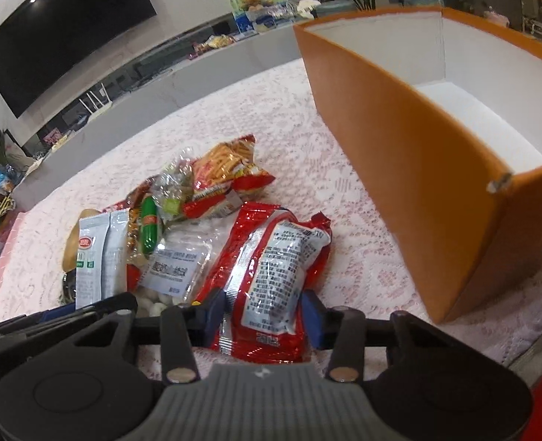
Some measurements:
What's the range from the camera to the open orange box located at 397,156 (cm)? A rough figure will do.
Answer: Roughly 13 cm.
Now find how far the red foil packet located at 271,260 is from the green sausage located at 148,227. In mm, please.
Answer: Looks like 155 mm.
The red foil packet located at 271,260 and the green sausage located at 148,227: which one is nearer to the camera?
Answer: The red foil packet.
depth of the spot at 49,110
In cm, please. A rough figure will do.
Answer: Roughly 138 cm from the viewpoint.
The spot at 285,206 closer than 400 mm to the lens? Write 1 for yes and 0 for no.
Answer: 1
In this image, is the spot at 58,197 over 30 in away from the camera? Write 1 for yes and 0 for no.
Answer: 0
